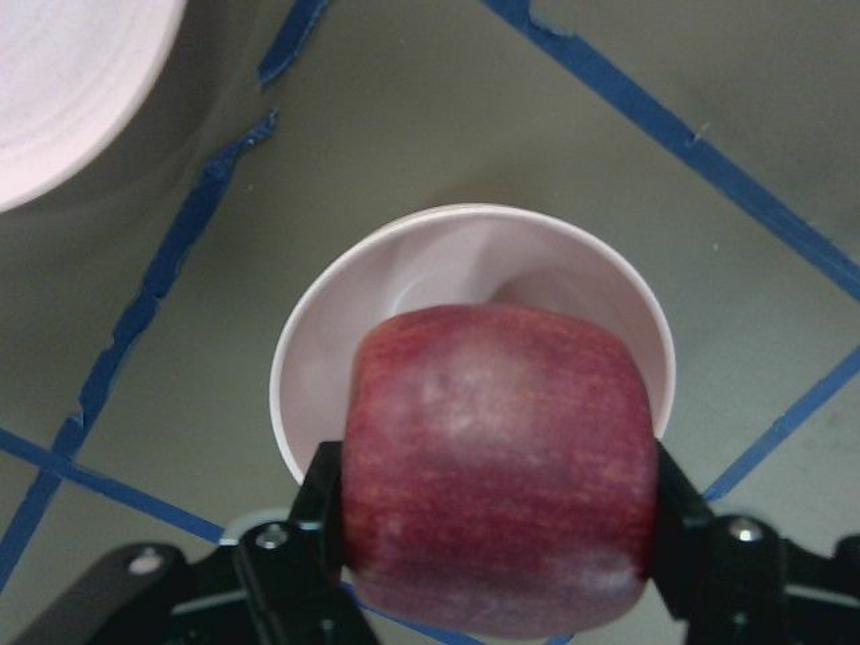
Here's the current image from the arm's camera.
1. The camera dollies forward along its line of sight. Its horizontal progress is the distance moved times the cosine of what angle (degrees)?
65°
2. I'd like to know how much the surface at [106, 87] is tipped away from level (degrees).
50°
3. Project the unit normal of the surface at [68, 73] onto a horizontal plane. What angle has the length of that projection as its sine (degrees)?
15°
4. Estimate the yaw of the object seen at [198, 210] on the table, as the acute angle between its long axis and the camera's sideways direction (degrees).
54°
